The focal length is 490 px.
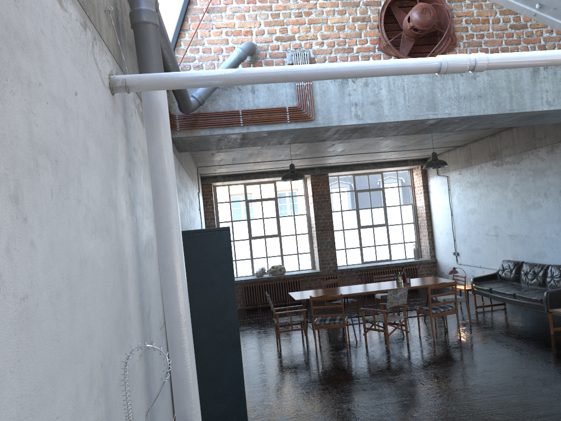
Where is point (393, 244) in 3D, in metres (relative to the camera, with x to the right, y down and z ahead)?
(3.60, 1.09, 15.47)

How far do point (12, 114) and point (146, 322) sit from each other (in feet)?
6.57

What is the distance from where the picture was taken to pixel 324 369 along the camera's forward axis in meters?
7.46

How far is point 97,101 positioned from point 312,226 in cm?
1275

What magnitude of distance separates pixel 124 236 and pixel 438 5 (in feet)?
18.3

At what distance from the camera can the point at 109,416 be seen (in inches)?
79.3

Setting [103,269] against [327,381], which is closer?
[103,269]

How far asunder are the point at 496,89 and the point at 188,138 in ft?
13.2

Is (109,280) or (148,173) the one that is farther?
(148,173)

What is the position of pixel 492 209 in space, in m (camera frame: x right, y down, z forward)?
(4.99, -0.03, 11.41)

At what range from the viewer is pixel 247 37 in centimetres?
608

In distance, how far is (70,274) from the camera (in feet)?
5.52

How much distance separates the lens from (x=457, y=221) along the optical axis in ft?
43.3

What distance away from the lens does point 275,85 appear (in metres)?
5.99

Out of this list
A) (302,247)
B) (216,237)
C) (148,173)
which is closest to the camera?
(148,173)

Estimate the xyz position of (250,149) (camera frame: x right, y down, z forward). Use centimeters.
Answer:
(-62, -126, 1011)

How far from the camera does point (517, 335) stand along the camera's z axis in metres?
8.32

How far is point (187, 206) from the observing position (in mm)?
7650

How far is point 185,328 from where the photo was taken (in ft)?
9.37

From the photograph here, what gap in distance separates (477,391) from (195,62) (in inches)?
209

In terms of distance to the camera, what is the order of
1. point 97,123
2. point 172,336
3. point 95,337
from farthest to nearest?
point 172,336
point 97,123
point 95,337

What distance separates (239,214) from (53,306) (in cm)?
1349

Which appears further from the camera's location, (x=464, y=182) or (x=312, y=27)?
(x=464, y=182)
